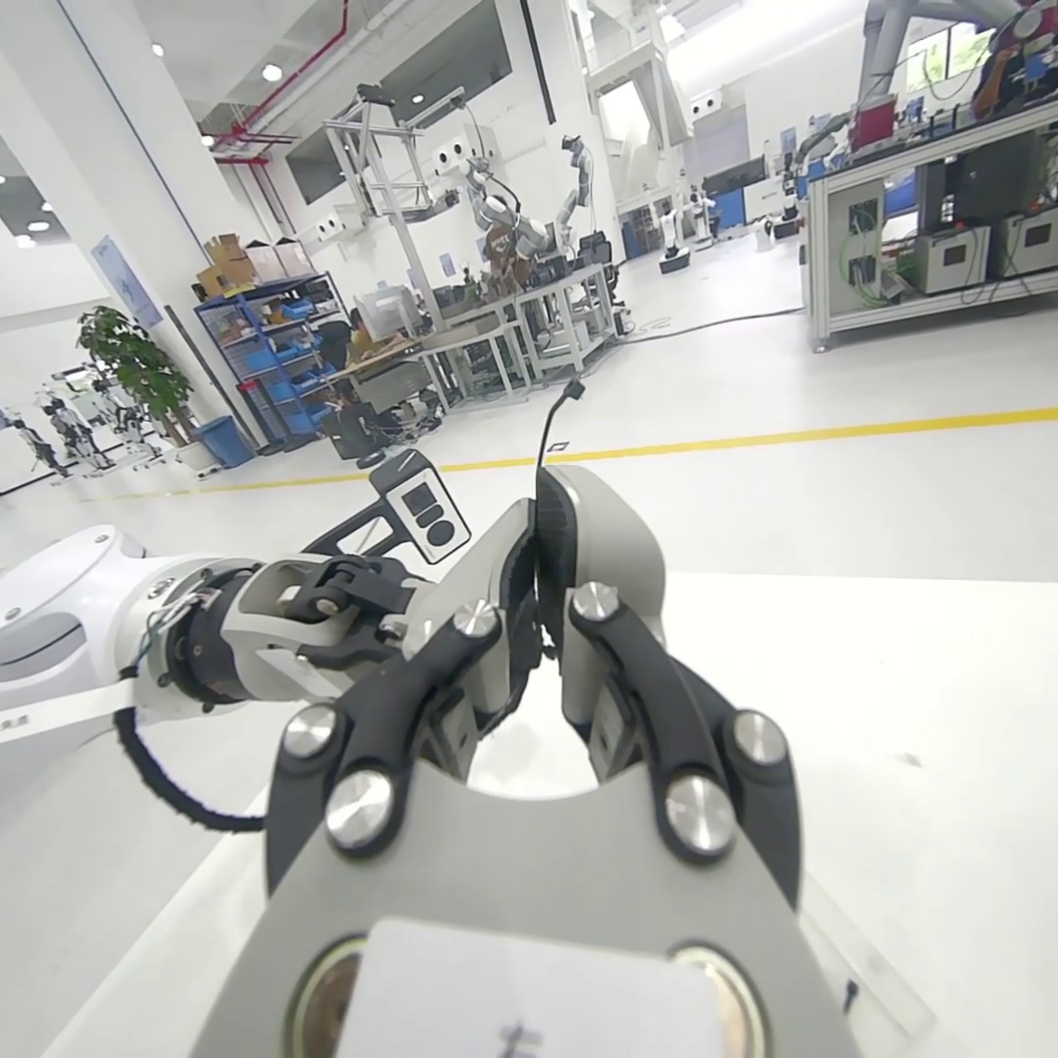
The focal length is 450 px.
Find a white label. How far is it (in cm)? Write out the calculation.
Location: (436, 990)
Edges: (356, 988), (713, 988)
Apparent span = 713 - 356 = 357 px
Actual span ≈ 3.5 cm
Distance = focal length * actual span / apparent span = 450 * 3.5 / 357 = 4.4 cm
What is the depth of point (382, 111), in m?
3.803
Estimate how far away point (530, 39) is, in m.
4.881
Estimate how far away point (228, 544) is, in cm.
304.5
